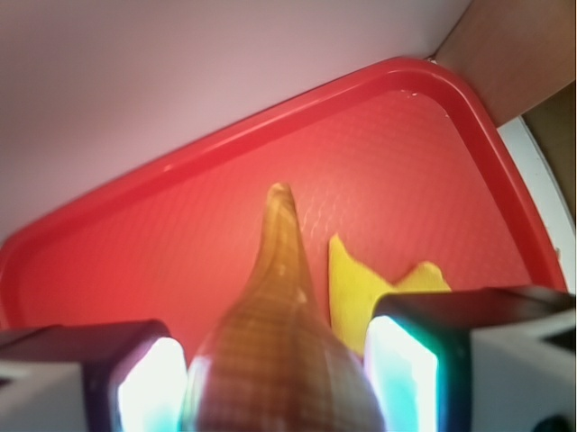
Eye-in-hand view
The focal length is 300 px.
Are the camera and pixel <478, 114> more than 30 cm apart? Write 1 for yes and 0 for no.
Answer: 0
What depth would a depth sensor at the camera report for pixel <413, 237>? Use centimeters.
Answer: 22.2 cm.
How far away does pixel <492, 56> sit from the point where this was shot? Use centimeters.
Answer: 18.4 cm.
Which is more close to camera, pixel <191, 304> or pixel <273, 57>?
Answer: Pixel <273, 57>.
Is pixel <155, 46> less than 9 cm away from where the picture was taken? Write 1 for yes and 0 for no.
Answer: 0
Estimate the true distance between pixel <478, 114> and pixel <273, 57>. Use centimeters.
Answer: 15.7 cm.
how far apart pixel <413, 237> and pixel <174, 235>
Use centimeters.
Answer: 18.3 cm.
